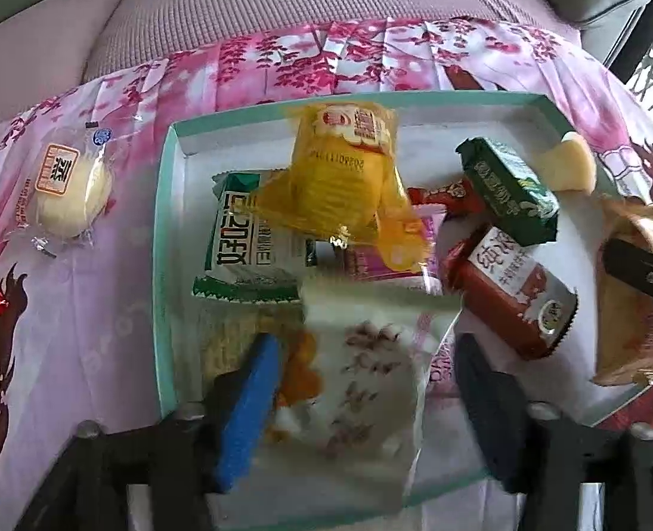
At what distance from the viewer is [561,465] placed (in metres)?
0.05

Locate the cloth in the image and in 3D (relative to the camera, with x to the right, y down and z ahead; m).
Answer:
[66, 315], at (-0.162, 0.033, 0.184)

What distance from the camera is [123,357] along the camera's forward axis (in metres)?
0.18

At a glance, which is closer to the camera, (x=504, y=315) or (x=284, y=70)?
(x=504, y=315)

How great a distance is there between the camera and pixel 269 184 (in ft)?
0.59

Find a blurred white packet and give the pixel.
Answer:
[364, 398]

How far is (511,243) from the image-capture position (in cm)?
18.0

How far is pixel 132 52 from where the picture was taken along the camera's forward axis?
0.33 meters

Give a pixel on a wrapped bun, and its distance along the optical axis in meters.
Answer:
(69, 193), 0.181 meters

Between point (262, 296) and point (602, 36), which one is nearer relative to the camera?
point (262, 296)

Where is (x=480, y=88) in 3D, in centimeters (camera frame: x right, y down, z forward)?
(13.7, -16.1, 28.3)

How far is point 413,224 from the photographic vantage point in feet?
0.55

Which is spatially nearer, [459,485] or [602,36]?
[459,485]

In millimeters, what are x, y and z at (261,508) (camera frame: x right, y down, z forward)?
(-34, 116, 145)

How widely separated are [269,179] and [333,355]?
101 mm

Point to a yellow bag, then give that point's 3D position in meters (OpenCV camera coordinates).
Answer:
[340, 184], at (0.006, -0.035, 0.153)

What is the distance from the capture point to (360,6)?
0.35 meters

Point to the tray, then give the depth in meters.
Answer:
(167, 255), 0.185 meters

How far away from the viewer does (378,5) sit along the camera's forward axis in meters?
0.35

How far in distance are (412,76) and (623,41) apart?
2.152 feet

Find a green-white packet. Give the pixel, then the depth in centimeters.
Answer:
(251, 243), 17.5 centimeters

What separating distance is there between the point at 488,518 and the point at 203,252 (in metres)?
0.21

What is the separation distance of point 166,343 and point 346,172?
0.386ft
